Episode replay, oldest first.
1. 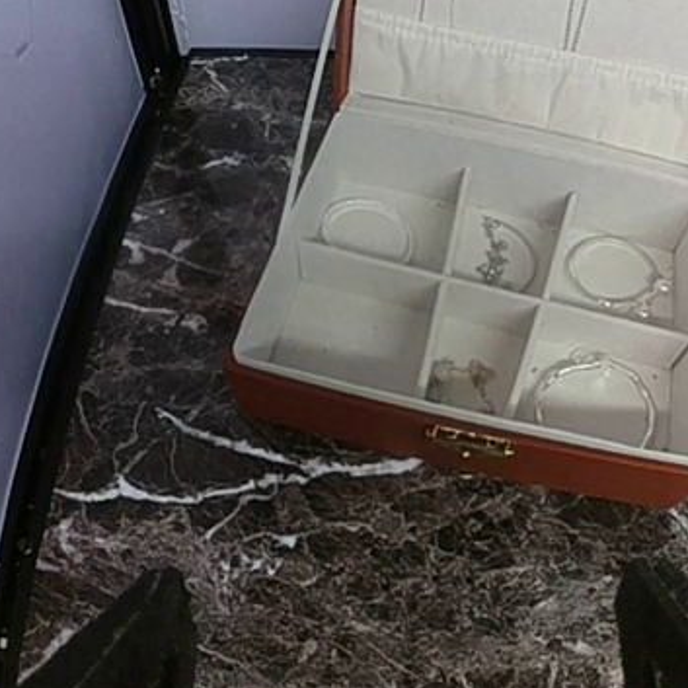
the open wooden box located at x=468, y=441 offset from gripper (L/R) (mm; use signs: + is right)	30
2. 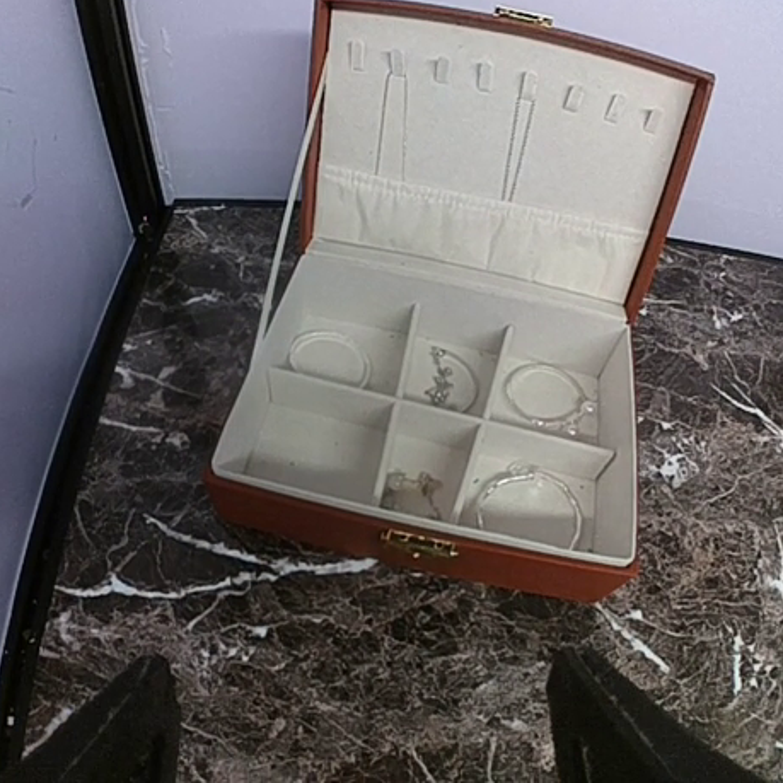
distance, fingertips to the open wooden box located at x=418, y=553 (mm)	207
